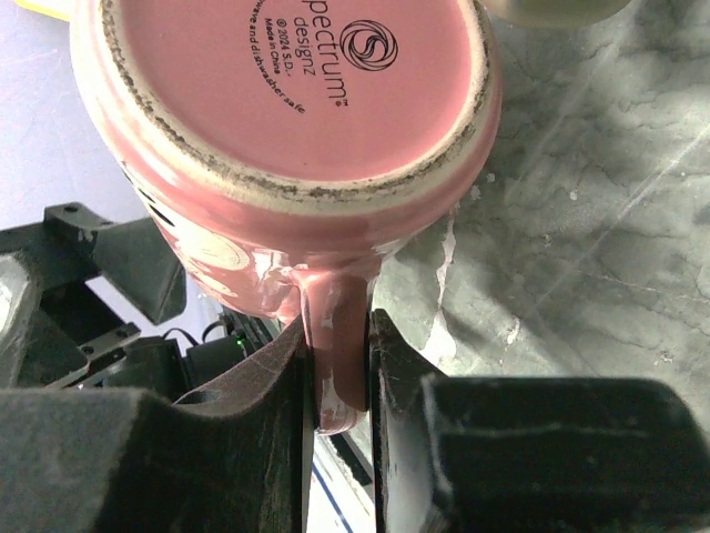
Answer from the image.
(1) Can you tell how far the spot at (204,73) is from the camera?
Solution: Roughly 75 mm from the viewpoint.
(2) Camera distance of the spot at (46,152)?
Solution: It's about 526 mm away.
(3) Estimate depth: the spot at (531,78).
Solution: The camera is 117 mm from the spot at (531,78).
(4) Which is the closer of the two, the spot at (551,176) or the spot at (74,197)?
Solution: It looks like the spot at (551,176) is nearer.
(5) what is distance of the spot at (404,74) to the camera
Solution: 85 mm.
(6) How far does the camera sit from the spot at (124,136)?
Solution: Around 71 mm.
